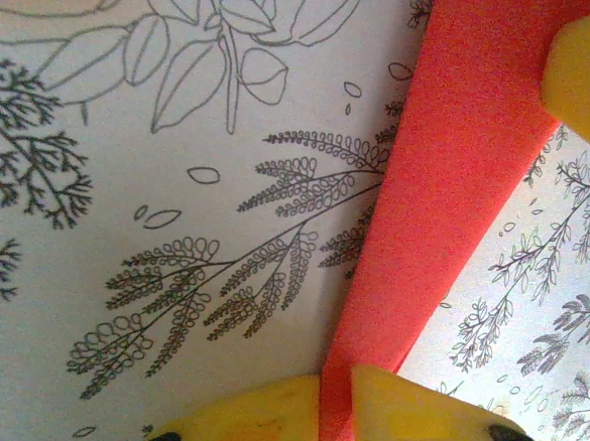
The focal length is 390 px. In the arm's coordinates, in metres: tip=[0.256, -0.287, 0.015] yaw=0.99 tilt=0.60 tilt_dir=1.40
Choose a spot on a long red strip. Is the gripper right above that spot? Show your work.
Long red strip: pixel (476, 125)
Going straight down, the gripper lands at: (333, 385)
Gap right in the picture ≈ 0.027 m
Gap up in the picture ≈ 0.059 m
Picture right, in the arm's axes = (cos(yaw), sin(yaw)) = (cos(0.99), sin(0.99)) = (0.549, 0.836)
Picture up, in the arm's axes = (-sin(yaw), cos(yaw)) = (-0.836, 0.549)
Move = gap right * picture right + gap up * picture up = 0.027 * (0.549, 0.836) + 0.059 * (-0.836, 0.549) = (-0.035, 0.055) m
Goal = tip + move = (0.256, -0.287) + (-0.035, 0.055) = (0.221, -0.232) m
Distance to move = sqrt((-0.035)^2 + 0.055^2) = 0.065 m
Lined up (within 0.02 m)? 0.065 >= 0.02, so no
